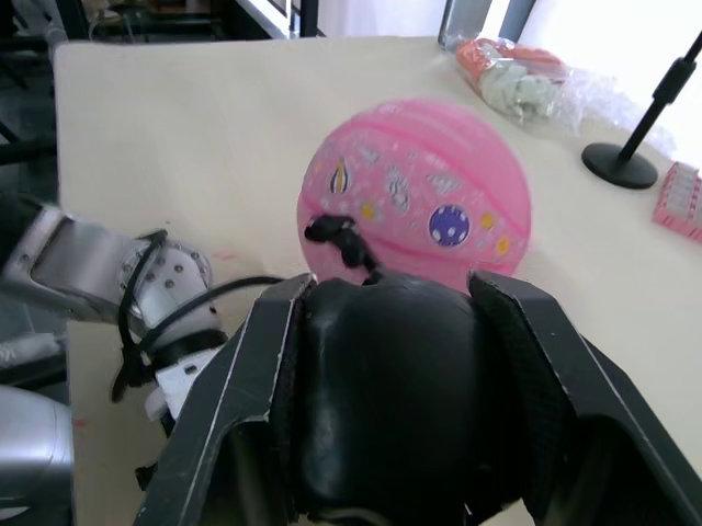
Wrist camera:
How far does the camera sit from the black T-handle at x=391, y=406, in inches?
Around 2.6 in.
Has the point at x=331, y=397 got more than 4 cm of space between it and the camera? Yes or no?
Yes
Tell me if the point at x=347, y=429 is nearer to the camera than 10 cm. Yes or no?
Yes
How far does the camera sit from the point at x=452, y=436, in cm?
I'd say 6.5 cm.
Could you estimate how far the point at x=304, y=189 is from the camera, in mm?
Estimated at 309 mm.
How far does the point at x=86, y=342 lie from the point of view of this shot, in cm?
32.0 cm.
